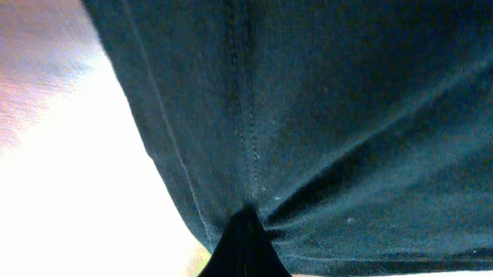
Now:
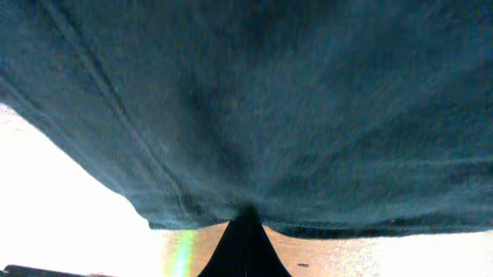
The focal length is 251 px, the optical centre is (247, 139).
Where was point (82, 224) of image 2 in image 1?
[138, 258]
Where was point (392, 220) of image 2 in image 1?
on the gripper
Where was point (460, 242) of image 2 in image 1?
out of view
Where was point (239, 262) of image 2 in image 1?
on the gripper
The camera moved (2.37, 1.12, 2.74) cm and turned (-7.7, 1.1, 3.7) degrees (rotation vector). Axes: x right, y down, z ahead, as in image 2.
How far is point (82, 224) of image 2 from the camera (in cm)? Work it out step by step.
In image 1: (138, 258)
Lens distortion: small
With the camera's turn undone = (138, 258) rotated by (7.7, -1.1, -3.7) degrees = (145, 226)
Parallax in x = 145 − 82 = 63 px
Pixels from centre = 145 − 247 = -102 px
Depth = (focal length × move right − pixels from centre × move ahead) ÷ parallax = (251 × 2.37 − (-102) × 2.74) ÷ 63 = (594.87 − (-279.48)) ÷ 63 = 874.35 ÷ 63 = 13.9 cm
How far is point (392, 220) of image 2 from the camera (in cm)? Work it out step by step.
In image 1: it moves with the camera, so can't triangulate
Estimated depth ≈ 8.3 cm
